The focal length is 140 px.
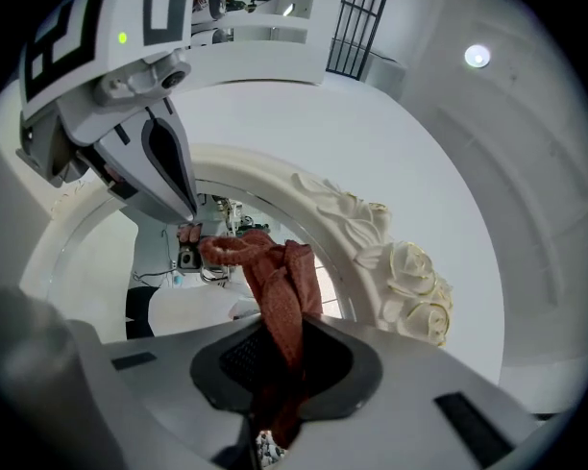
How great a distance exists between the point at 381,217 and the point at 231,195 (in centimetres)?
18.8

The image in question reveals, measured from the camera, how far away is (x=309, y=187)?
0.481ft

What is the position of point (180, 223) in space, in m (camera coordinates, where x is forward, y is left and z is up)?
(0.115, 0.106, 0.011)

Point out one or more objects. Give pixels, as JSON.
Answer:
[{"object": "crumpled rust-red cloth", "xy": [279, 278]}]

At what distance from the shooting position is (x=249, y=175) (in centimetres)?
15.8

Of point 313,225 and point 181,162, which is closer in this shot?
point 181,162

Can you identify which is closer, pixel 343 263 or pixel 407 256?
pixel 407 256

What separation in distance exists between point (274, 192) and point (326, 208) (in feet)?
0.198

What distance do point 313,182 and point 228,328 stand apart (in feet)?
0.485

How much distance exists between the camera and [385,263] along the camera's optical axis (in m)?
0.110

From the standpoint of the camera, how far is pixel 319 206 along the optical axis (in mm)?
140

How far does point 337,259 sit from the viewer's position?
0.452ft

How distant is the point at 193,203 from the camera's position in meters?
0.118

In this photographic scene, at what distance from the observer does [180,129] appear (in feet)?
0.294

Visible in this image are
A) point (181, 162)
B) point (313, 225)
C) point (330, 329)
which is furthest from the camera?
point (313, 225)

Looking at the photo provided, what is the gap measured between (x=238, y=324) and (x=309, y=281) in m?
0.056

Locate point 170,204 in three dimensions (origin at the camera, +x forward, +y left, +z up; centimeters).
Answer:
(9.0, 9.4, 2.4)

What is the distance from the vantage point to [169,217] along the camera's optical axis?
0.330 ft
